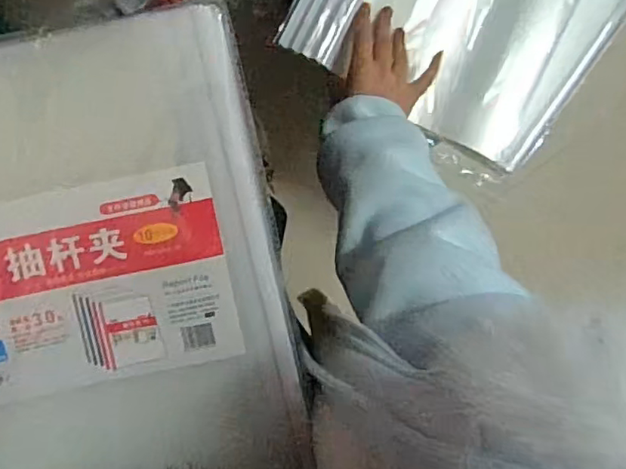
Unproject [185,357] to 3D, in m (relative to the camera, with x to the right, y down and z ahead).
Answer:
(-0.081, 0.078, 0.373)

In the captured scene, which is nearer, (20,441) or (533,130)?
(20,441)

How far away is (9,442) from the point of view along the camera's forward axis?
365 mm

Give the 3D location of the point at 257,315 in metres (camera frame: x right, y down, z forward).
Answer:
(-0.036, 0.051, 0.373)

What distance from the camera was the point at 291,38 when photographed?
566 millimetres

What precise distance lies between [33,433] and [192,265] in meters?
0.15

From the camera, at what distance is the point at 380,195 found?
47.6 centimetres

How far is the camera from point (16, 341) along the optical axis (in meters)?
0.35

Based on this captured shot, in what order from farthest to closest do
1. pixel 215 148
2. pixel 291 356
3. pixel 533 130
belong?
pixel 533 130 > pixel 291 356 > pixel 215 148

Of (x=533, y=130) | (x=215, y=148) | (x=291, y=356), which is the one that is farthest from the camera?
(x=533, y=130)

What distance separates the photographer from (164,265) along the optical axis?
1.177ft

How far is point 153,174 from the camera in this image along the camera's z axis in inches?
13.61

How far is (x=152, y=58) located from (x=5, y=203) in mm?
124

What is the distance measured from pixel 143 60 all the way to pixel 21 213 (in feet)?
0.39

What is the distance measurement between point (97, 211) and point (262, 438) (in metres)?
0.17

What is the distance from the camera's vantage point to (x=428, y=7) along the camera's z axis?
608 mm

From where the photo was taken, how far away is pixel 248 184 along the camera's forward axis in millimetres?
361

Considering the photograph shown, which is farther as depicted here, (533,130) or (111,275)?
(533,130)

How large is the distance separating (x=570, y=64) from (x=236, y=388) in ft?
1.67

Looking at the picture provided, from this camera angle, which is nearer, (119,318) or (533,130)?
(119,318)

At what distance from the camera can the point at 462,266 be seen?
0.41 metres

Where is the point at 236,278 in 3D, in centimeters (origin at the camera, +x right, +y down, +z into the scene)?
(-4.8, 2.7, 36.6)

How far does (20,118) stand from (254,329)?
0.627 feet
